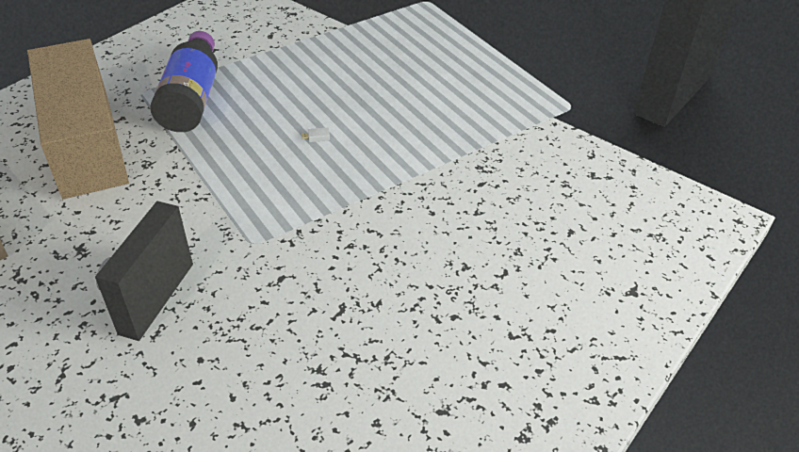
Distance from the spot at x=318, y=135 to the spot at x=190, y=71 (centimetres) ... 15.3 cm
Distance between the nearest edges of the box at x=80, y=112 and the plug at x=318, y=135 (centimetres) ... 17.9 cm
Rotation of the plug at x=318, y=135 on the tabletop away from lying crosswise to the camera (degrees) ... 9 degrees
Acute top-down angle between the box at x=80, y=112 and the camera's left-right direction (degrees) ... 67 degrees
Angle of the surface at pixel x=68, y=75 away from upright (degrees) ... 90 degrees
